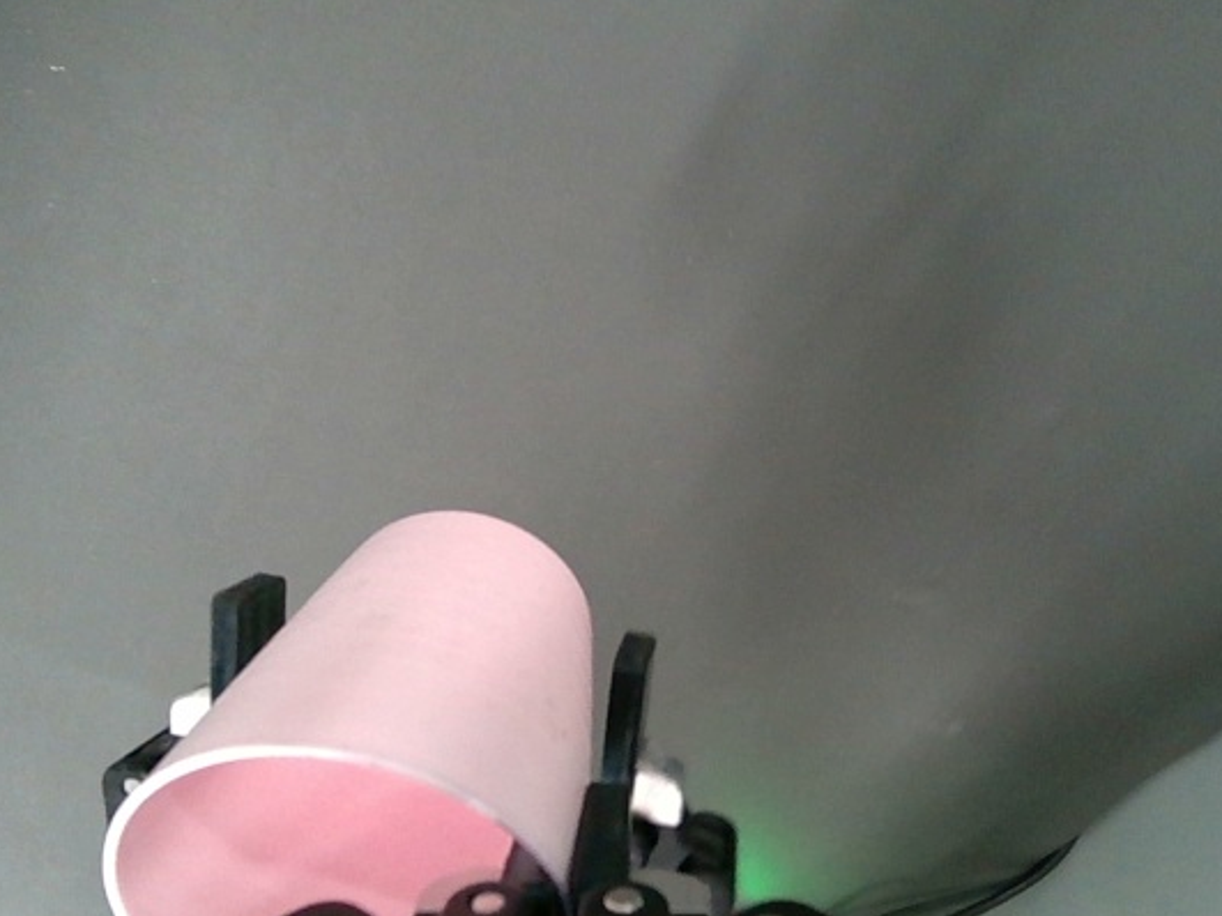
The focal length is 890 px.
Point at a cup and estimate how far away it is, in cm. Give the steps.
Location: (429, 670)
Edges: (125, 803), (590, 670)
Span in the image = sqrt((590 - 125)^2 + (803 - 670)^2) = 484 px
Actual span ≈ 8.6 cm
Distance from the camera = focal length * actual span / span in the image = 890 * 8.6 / 484 = 15.8 cm
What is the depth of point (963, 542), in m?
0.626
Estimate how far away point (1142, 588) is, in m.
0.660
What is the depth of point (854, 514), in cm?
60.8
